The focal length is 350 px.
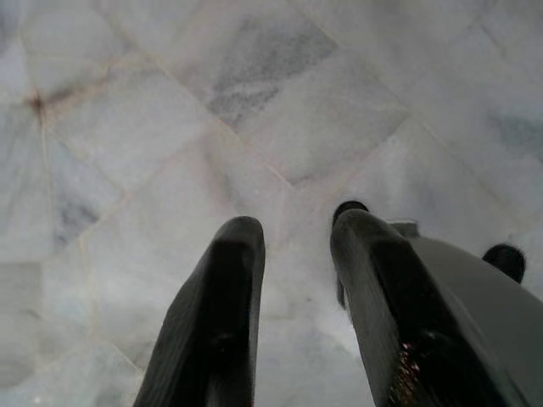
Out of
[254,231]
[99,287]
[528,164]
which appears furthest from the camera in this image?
[99,287]

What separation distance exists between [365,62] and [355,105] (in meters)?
0.08

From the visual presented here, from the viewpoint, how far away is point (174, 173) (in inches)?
26.71

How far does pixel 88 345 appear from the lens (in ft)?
2.31

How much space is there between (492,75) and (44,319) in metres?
0.99

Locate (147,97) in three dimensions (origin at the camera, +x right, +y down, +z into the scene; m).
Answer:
(-0.252, -0.209, 0.682)

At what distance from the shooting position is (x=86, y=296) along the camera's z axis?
702mm

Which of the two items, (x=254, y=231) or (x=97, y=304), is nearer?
(x=254, y=231)

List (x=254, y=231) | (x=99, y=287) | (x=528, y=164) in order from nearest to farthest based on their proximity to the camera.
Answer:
(x=254, y=231) < (x=528, y=164) < (x=99, y=287)

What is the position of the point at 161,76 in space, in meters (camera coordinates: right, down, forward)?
(-0.222, -0.248, 0.679)

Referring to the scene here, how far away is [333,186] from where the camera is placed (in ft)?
2.12

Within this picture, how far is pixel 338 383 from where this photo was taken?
2.151 ft

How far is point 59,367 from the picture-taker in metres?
0.71

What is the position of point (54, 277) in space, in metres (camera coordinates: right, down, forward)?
(-0.451, 0.153, 0.708)

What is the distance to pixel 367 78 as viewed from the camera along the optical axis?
643mm

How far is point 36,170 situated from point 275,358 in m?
0.61

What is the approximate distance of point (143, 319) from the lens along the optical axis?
69.0 centimetres

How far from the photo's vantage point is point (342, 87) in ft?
2.12

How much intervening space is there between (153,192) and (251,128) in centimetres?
22.9

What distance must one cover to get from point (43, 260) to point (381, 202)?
685 millimetres

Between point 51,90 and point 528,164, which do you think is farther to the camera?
point 51,90

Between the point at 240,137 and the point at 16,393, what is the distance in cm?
70.3
